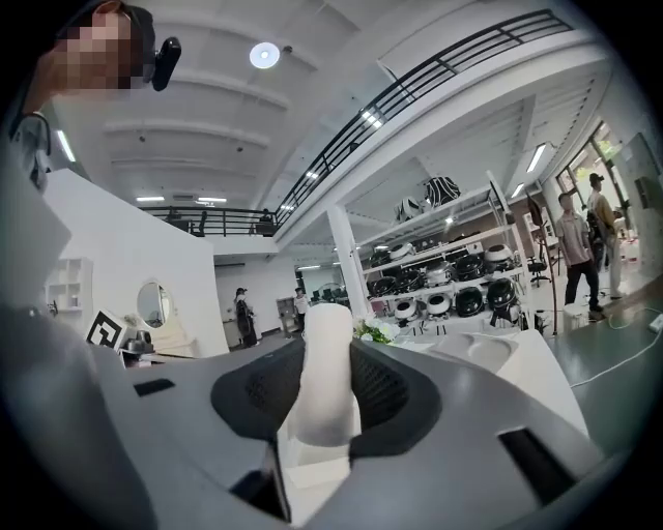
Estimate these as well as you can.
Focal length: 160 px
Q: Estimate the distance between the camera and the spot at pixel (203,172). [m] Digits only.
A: 4.53
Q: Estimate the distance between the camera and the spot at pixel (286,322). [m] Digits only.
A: 5.06
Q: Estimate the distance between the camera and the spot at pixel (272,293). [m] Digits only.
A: 5.16
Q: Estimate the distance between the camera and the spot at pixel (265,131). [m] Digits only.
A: 4.01
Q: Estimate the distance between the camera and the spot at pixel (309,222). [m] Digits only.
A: 3.03
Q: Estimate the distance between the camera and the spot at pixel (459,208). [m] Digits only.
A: 1.48
